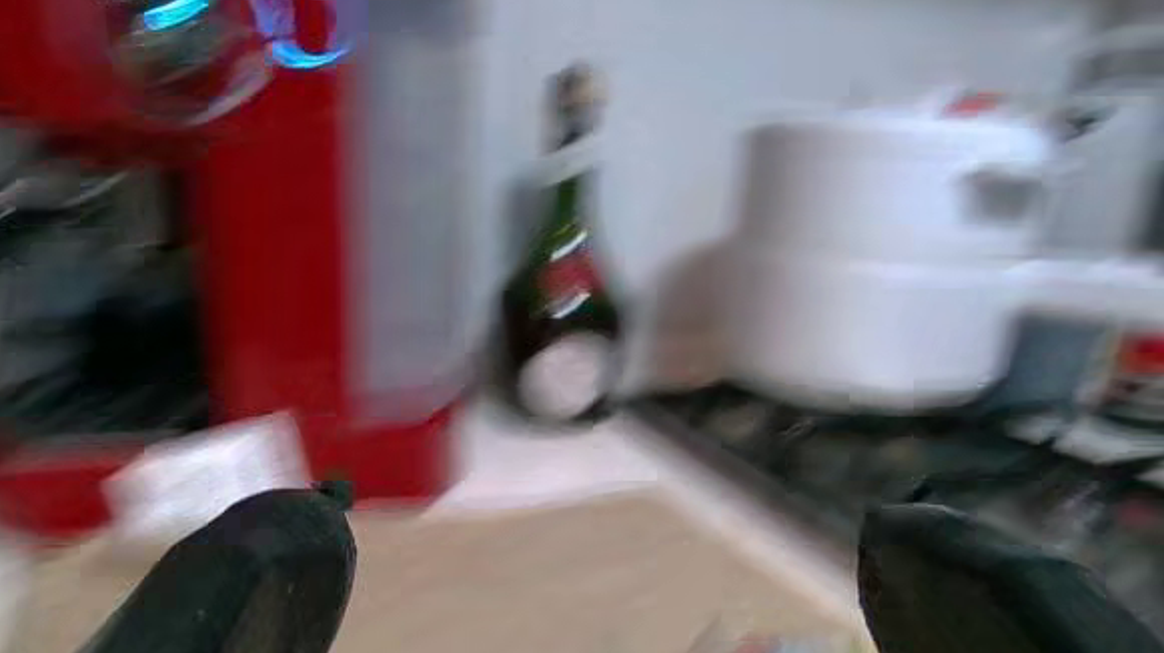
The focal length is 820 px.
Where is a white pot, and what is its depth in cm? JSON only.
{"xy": [954, 207], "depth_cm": 45.4}
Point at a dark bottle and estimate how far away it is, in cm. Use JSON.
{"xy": [561, 319], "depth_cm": 53.1}
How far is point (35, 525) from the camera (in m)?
0.352
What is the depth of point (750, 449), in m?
0.495
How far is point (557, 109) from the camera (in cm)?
51.8
